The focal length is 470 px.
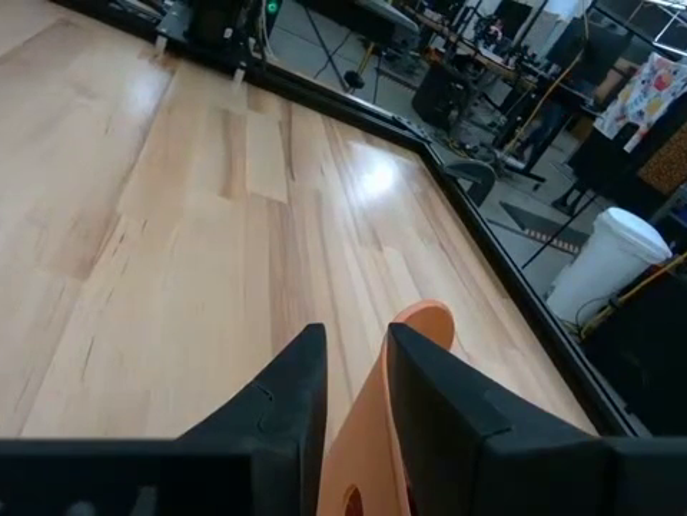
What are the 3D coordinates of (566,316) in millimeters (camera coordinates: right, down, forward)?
(1312, 344, 2813)

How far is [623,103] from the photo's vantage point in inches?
165.92

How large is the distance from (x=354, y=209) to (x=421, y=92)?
494.8 centimetres

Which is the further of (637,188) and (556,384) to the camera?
(637,188)

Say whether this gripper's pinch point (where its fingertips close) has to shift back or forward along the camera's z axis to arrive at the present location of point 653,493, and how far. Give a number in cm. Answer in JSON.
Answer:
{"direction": "back", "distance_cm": 7.2}

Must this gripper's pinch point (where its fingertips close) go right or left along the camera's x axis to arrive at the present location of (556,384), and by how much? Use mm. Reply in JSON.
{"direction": "right", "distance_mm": 179}

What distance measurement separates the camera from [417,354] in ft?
0.290

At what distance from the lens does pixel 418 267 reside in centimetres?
45.4

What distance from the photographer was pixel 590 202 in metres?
4.311

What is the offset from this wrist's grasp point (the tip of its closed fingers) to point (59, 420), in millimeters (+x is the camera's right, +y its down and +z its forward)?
(-124, 49, 77)

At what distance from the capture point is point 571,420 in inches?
14.92

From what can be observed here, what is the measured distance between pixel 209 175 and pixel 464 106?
191.22 inches

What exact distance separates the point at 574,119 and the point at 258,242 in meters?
5.137

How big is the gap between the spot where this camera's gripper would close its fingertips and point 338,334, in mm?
213

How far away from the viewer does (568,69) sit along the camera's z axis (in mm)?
4280

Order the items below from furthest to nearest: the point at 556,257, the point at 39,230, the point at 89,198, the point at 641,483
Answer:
the point at 556,257 → the point at 89,198 → the point at 39,230 → the point at 641,483

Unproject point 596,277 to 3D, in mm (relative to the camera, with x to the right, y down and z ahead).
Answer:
(1396, 108, 2645)

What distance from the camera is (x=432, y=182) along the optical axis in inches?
26.89

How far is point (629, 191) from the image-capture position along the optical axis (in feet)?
13.871

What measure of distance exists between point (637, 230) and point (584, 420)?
2.553 metres

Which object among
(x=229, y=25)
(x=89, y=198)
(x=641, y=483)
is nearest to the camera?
(x=641, y=483)

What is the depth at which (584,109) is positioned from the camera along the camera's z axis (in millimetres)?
4430

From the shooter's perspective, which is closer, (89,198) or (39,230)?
(39,230)

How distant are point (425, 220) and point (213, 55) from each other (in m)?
0.355

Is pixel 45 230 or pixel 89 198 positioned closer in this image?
pixel 45 230

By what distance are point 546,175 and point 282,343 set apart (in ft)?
17.827

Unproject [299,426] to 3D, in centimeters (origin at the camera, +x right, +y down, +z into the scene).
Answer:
(-0.6, 2.3, 6.2)
